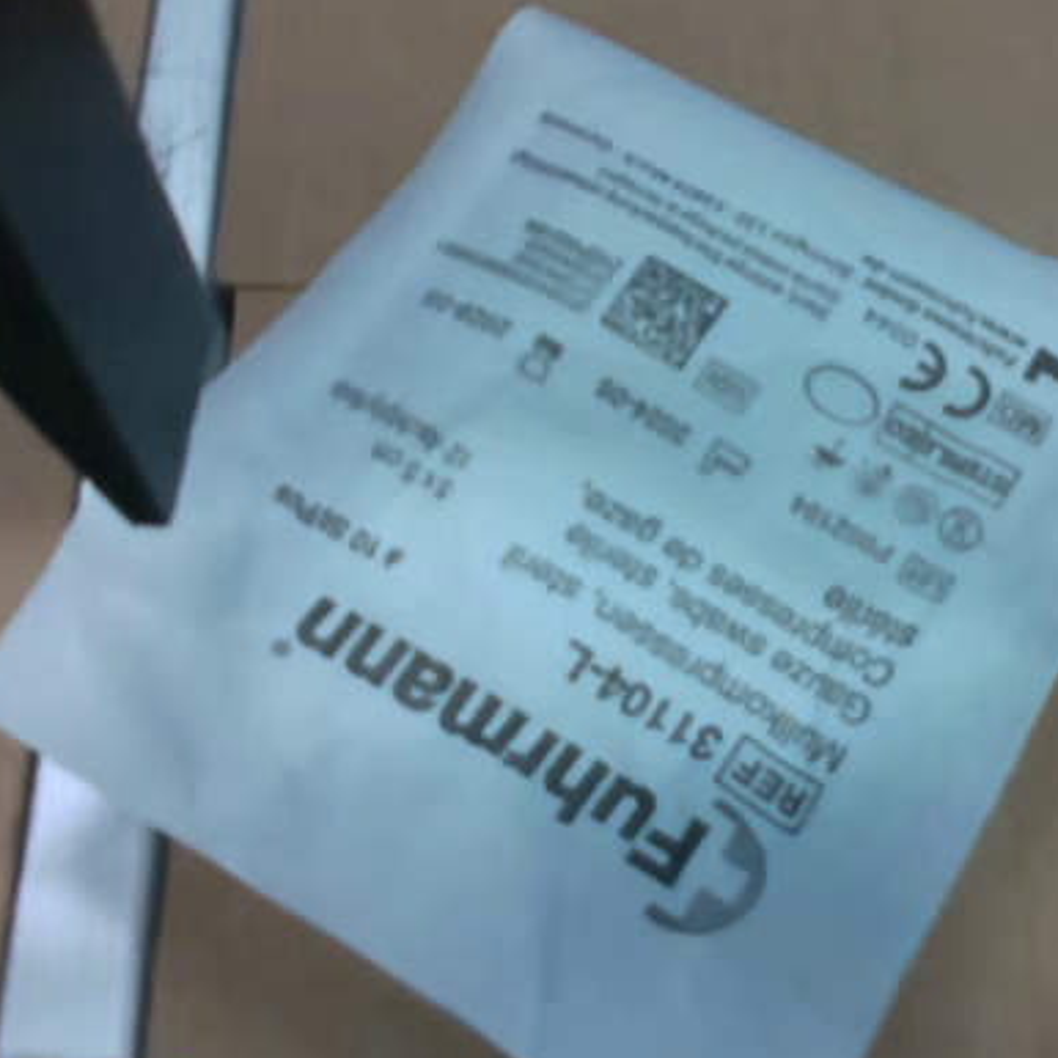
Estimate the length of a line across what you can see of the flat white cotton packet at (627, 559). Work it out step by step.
Actual size: about 7.1 cm
Opposite edges: (255, 344), (1006, 779)
Size in pixels = sqrt((1006 - 255)^2 + (779 - 344)^2) = 868 px
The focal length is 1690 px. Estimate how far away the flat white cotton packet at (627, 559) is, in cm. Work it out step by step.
Distance from the camera = focal length * actual size / size in pixels = 1690 * 7.1 / 868 = 13.8 cm
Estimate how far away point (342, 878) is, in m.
0.123
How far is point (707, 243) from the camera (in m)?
0.148
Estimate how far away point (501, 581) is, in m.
0.133
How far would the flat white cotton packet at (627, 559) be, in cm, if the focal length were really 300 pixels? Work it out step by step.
Distance from the camera = focal length * actual size / size in pixels = 300 * 7.1 / 868 = 2.5 cm
